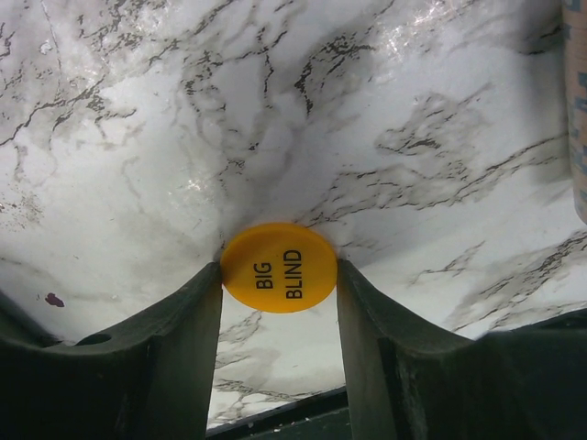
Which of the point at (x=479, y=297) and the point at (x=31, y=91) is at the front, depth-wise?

The point at (x=31, y=91).

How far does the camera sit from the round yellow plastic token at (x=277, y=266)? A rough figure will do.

That's 14cm.

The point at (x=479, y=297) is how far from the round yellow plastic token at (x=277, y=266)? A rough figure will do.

It comes to 9cm.

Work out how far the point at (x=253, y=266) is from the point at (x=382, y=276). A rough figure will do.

Roughly 6cm.

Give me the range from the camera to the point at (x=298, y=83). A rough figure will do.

Looks like 11cm.

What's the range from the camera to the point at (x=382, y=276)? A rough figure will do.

15cm or so.

